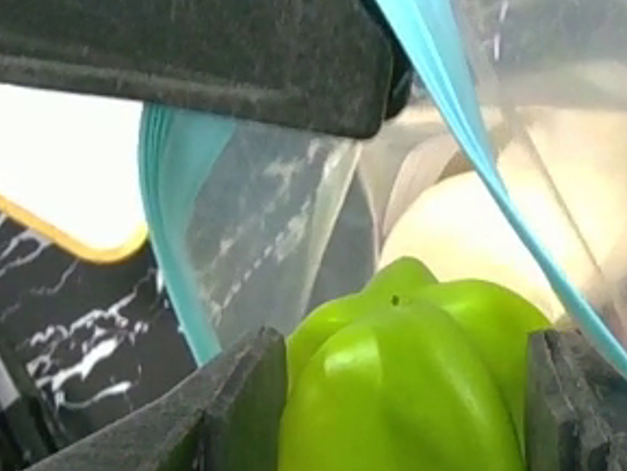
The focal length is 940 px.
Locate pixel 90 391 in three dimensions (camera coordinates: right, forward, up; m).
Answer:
(-0.100, 0.452, -0.072)

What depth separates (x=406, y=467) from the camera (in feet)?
0.45

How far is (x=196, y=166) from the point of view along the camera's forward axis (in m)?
0.14

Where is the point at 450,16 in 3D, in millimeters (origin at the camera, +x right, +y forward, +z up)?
(16, 109, 25)

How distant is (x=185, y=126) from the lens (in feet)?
0.47

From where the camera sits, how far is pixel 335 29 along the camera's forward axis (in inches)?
4.39

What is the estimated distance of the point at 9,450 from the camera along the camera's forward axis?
0.45 metres

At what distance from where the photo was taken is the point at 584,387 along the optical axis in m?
0.11

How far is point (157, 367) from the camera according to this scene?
0.44m

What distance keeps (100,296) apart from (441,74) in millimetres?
389

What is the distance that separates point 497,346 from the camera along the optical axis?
14.1 cm

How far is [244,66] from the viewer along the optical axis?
11.5cm

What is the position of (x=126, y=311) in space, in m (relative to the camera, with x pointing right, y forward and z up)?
(-0.086, 0.463, -0.036)
